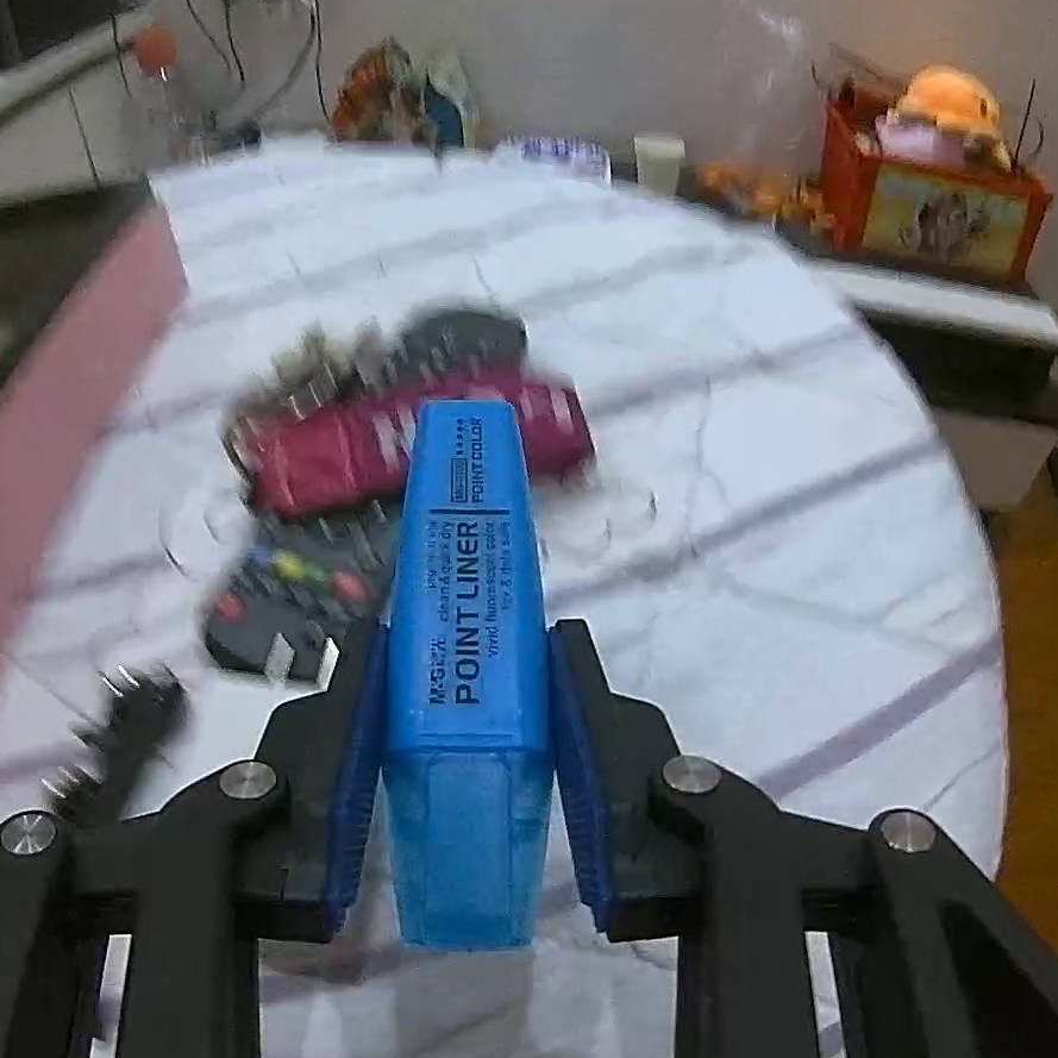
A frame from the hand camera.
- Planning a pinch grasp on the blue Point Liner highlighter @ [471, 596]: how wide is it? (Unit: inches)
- Approximately 1.0 in.
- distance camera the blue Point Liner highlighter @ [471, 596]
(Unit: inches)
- 4.6 in, roughly.
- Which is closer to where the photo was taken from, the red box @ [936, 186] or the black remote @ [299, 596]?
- The black remote is the nearer one.
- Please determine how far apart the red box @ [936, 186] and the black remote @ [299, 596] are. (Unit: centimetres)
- I get 99.2 cm.
